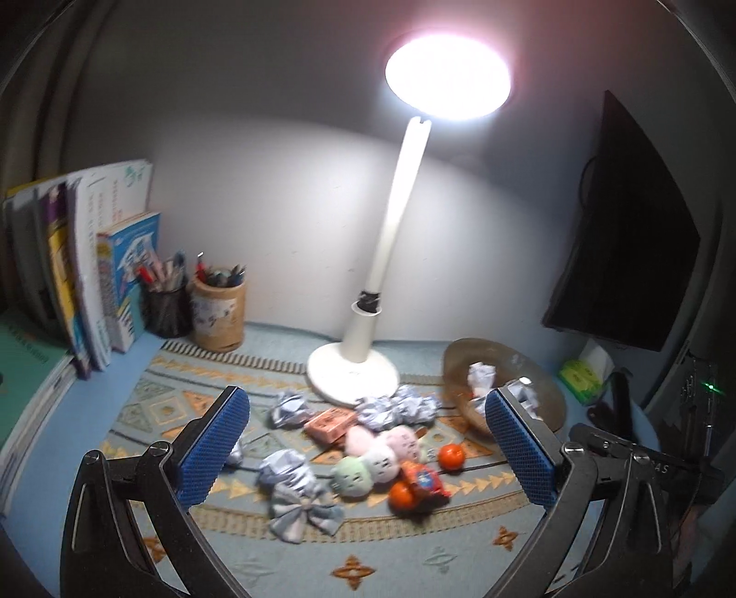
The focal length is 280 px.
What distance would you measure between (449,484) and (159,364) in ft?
1.56

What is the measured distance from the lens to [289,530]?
0.21 metres

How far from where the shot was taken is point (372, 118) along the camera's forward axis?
38.3 centimetres

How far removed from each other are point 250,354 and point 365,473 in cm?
28.8

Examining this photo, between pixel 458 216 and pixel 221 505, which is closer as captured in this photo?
pixel 221 505

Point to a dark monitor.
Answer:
[635, 230]

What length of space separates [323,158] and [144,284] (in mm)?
378

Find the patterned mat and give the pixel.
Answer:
(414, 552)

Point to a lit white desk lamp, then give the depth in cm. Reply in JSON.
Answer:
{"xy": [354, 368], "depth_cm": 47.5}

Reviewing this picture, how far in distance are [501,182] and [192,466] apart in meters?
0.57

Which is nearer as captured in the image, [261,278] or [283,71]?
[283,71]

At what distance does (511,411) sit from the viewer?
0.289 feet

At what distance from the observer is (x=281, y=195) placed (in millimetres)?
425

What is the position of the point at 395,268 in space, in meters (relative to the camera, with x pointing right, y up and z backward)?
(0.056, 0.070, -0.511)

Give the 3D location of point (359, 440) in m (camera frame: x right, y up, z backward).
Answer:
(-0.007, -0.169, -0.329)

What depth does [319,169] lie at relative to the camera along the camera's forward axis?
41.3 cm

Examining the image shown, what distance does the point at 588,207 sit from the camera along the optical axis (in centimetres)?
39.0

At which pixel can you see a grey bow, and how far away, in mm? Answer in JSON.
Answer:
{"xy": [304, 511], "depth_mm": 231}

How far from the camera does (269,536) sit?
20.8cm

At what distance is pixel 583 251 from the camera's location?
42.0cm

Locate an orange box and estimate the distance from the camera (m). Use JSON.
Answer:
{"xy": [330, 423], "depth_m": 0.342}

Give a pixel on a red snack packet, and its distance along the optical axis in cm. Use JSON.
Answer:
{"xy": [426, 479], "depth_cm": 26.9}

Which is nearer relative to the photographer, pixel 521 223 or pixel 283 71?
pixel 283 71
